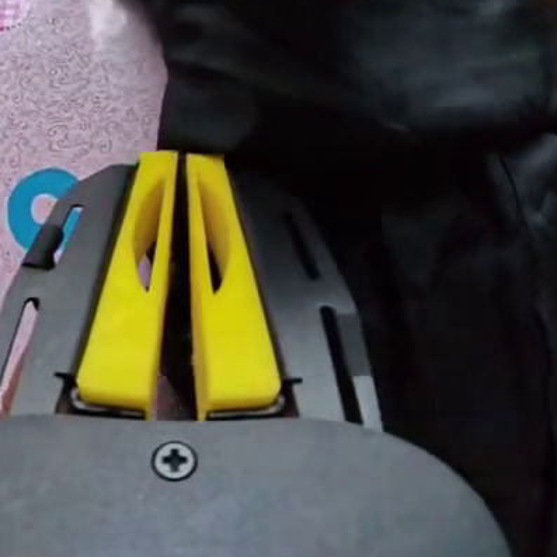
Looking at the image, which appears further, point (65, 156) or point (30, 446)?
point (65, 156)

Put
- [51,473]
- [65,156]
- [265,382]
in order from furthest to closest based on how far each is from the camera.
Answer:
[65,156]
[265,382]
[51,473]

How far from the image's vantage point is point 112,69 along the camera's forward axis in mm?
187

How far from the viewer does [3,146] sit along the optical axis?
17.0 cm

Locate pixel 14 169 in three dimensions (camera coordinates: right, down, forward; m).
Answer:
(-0.139, -0.053, 0.171)

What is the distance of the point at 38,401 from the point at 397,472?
59 millimetres

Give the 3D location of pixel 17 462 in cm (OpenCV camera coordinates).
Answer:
(-3.5, 3.0, 4.7)

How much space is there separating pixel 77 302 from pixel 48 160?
144mm

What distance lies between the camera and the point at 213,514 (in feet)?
0.17

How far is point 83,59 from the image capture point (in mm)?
182

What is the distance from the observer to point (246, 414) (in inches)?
2.83

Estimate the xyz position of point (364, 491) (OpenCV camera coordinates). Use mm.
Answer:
(15, 33, 58)

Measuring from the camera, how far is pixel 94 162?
178mm

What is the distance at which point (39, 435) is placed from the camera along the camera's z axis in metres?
0.05

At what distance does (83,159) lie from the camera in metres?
0.18

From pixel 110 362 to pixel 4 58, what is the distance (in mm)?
222

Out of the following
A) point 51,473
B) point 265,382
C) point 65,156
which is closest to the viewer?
point 51,473

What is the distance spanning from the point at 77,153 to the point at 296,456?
0.18m

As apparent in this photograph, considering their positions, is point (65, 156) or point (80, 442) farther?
point (65, 156)

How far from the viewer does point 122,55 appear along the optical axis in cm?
18.9

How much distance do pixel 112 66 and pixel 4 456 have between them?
211 mm
